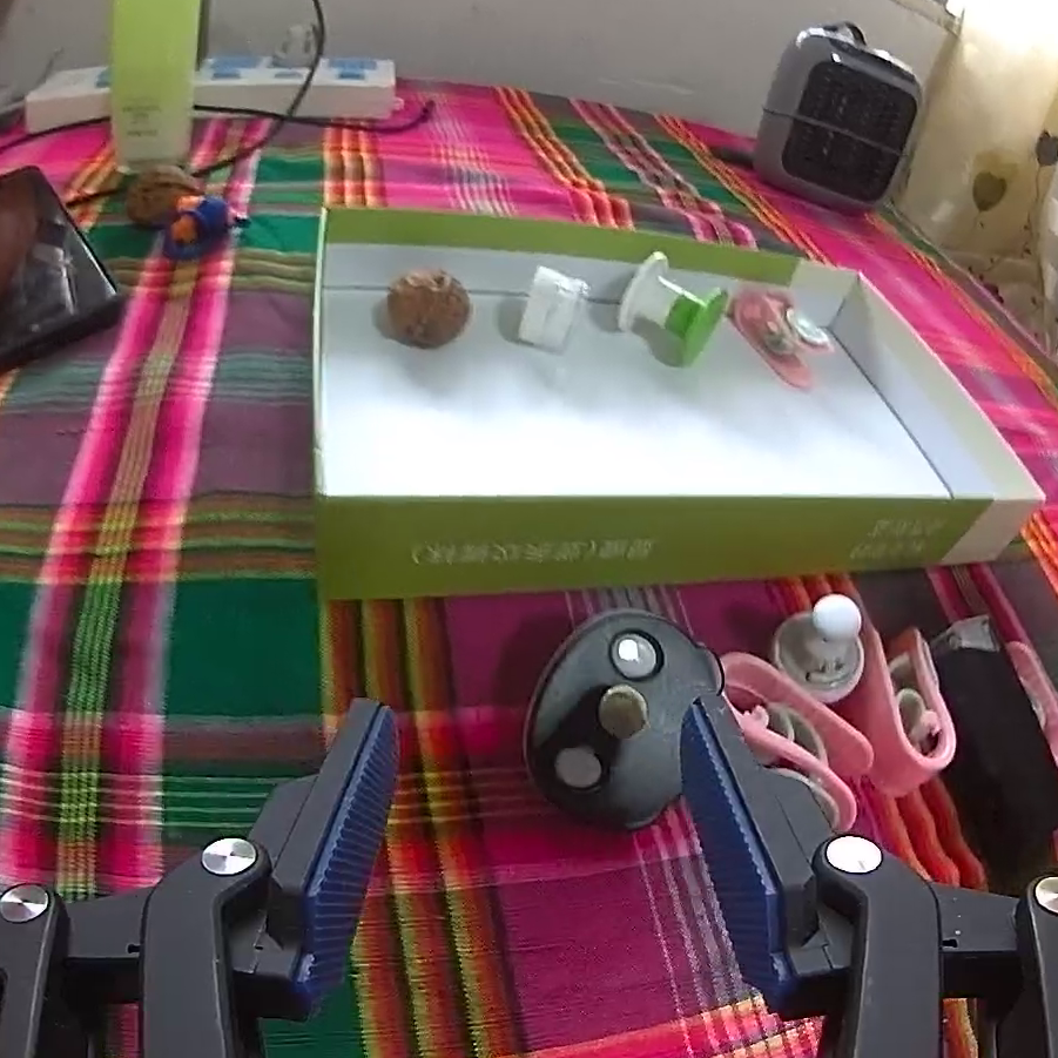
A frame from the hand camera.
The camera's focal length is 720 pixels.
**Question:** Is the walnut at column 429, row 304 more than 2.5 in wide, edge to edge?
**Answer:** Nope.

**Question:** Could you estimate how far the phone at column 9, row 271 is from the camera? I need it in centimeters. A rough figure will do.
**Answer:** 22 cm.

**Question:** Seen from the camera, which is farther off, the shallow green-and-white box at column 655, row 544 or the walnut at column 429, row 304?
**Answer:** The walnut.

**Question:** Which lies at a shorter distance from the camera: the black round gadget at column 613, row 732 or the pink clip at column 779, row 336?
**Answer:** The black round gadget.

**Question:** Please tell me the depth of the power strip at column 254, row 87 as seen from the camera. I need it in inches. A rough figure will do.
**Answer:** 14 in.

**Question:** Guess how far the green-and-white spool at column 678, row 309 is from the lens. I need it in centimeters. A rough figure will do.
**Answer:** 26 cm.

